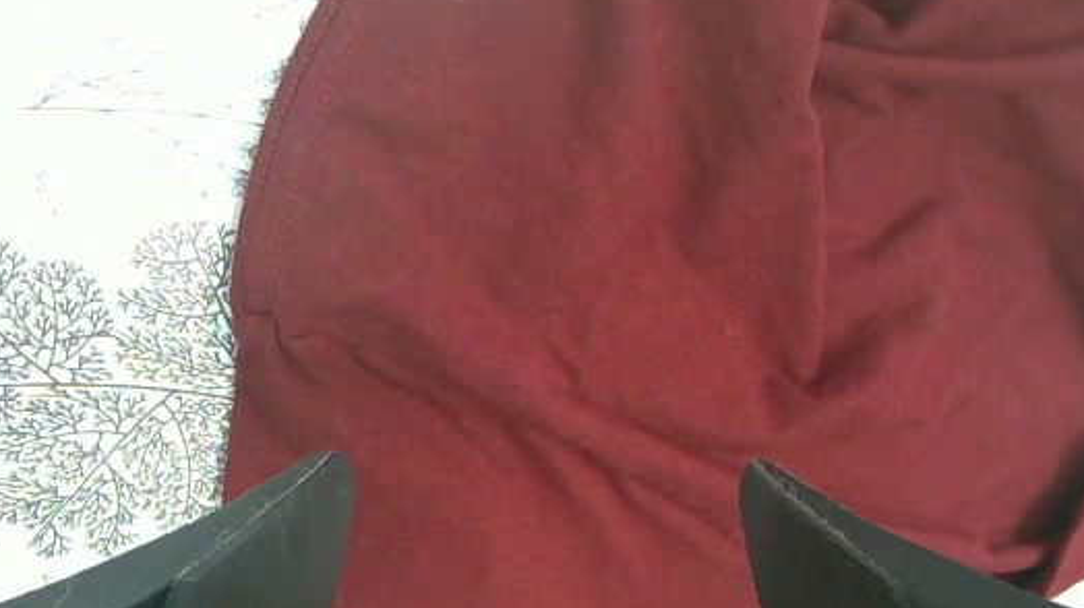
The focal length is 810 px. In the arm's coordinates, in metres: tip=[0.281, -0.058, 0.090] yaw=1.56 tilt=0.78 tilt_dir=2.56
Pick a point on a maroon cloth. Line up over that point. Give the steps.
Maroon cloth: pixel (660, 180)
Spot straight below the gripper: (410, 384)
Gap right in the picture ≈ 0.073 m
Gap up in the picture ≈ 0.051 m
Picture right, in the arm's axes = (cos(yaw), sin(yaw)) = (cos(1.56), sin(1.56)) = (0.011, 1.000)
Picture up, in the arm's axes = (-sin(yaw), cos(yaw)) = (-1.000, 0.011)
Move = gap right × picture right + gap up × picture up = 0.073 × (0.011, 1.000) + 0.051 × (-1.000, 0.011) = (-0.050, 0.074) m
New position = tip + move = (0.281, -0.058) + (-0.050, 0.074) = (0.231, 0.016) m
Distance to move = √((-0.050)² + 0.074²) = 0.089 m
Already lined up (within 0.02 m)? 0.089 ≥ 0.02, so no
